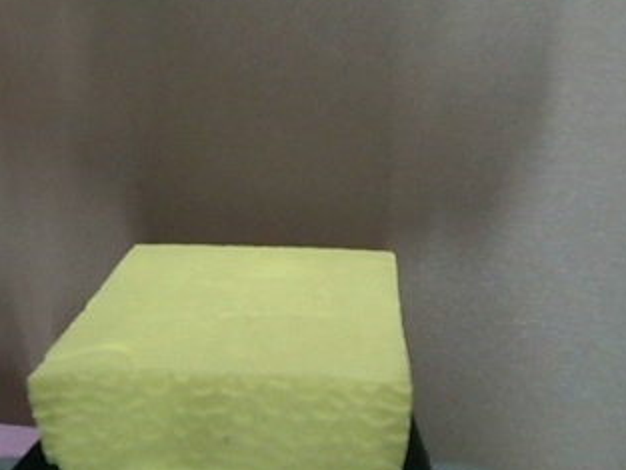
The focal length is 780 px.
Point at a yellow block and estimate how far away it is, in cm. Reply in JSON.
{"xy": [221, 405], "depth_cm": 12.0}
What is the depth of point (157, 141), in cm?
20.0
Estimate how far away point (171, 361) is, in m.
0.123
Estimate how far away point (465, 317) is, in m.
0.196
